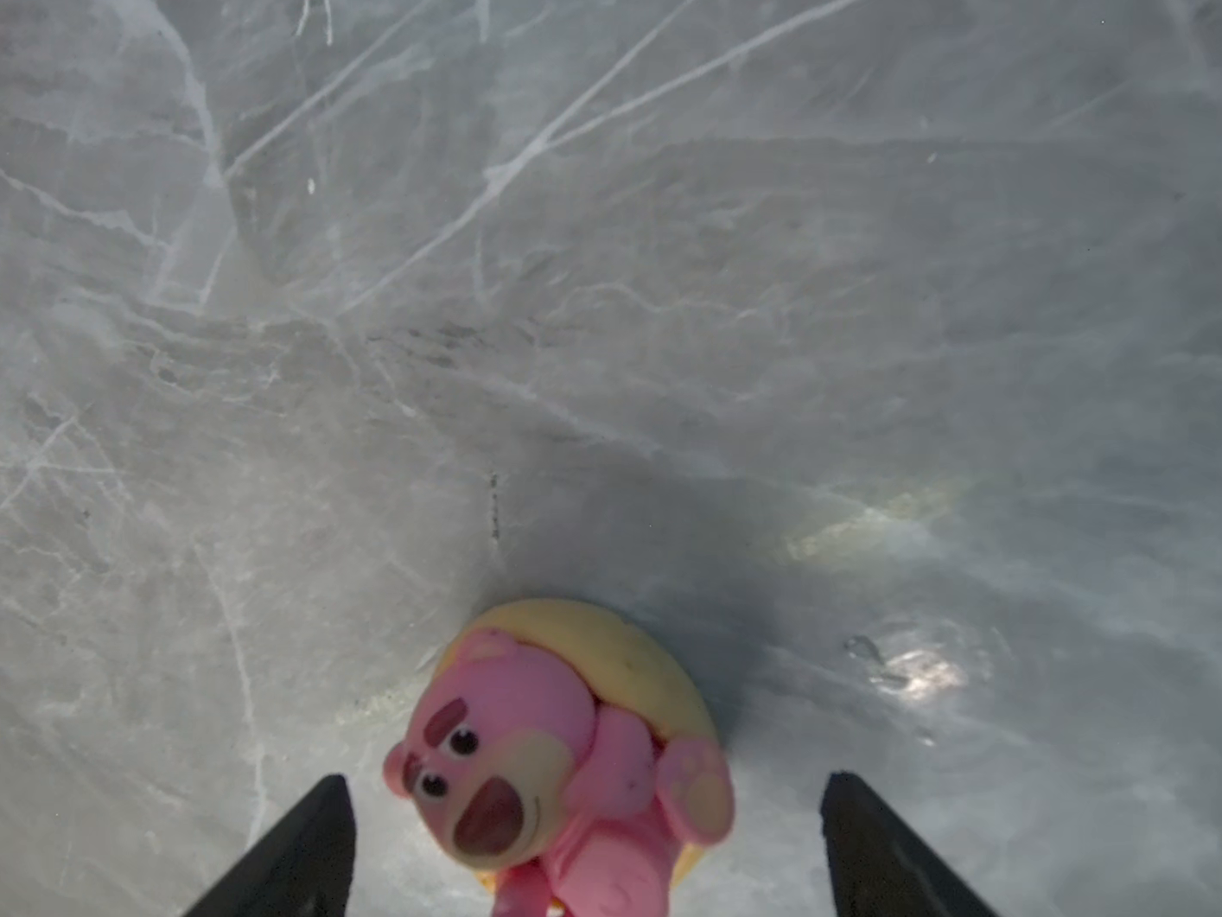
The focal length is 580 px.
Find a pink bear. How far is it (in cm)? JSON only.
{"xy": [552, 796], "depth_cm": 9.2}
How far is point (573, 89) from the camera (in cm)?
11.6
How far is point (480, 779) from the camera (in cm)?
9.2
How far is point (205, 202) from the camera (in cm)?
13.0
